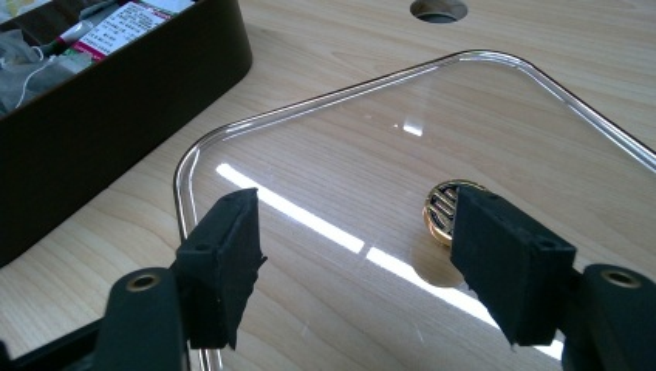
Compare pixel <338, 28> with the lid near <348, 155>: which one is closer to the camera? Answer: The lid near <348, 155>
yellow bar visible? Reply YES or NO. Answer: NO
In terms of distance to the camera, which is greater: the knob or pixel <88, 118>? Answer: Pixel <88, 118>
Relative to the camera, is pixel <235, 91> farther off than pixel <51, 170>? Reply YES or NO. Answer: YES
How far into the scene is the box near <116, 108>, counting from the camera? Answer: 7.3 inches
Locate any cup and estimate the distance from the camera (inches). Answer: The camera can't see the cup from here.
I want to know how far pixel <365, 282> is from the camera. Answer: 6.2 inches
